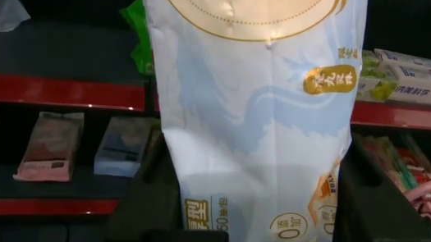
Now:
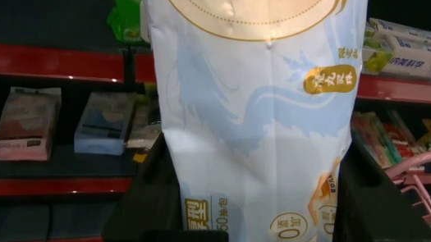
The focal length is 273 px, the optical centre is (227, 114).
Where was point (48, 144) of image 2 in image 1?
[71, 166]
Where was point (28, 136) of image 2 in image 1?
[53, 158]
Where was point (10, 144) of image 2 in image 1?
[36, 166]
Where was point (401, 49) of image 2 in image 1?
[405, 78]
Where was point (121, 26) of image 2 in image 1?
[144, 61]
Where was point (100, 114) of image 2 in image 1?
[119, 138]
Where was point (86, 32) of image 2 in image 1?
[112, 65]
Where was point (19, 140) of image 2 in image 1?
[44, 162]
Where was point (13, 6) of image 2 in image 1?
[51, 43]
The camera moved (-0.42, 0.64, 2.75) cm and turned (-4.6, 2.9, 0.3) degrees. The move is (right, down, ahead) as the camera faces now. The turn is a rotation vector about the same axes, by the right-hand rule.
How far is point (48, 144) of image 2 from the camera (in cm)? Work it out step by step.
In image 1: (71, 166)
Lens distortion: small
With the camera's turn undone = (71, 166) rotated by (4.6, -2.9, -0.3) degrees = (54, 146)
Parallax in x = 54 - 48 = 6 px, too small to triangulate
Depth by eye ≈ 66.7 cm
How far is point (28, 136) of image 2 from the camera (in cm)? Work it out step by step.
In image 1: (53, 158)
Lens distortion: small
With the camera's turn undone = (53, 158) rotated by (4.6, -2.9, -0.3) degrees = (35, 138)
Parallax in x = 35 - 28 = 7 px, too small to triangulate
Depth by eye ≈ 65.4 cm
